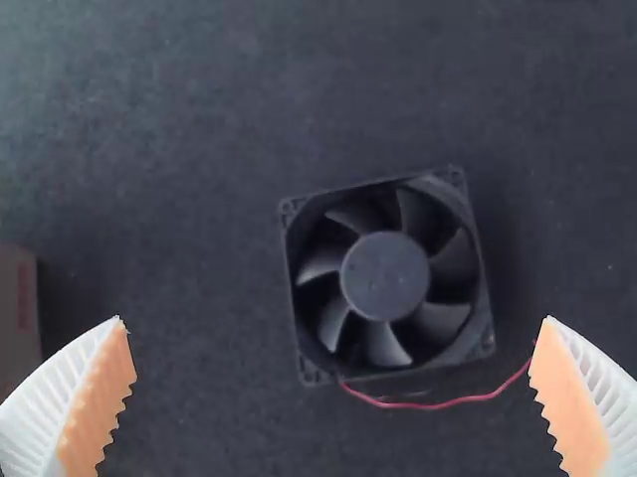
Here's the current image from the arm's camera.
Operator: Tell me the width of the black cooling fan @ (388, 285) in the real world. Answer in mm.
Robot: It's about 92 mm across.
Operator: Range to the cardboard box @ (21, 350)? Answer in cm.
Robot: Depth: 29 cm.
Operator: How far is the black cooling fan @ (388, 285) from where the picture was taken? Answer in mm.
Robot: I'd say 253 mm.
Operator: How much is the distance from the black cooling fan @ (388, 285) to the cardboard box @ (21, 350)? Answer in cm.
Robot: Estimated: 23 cm.
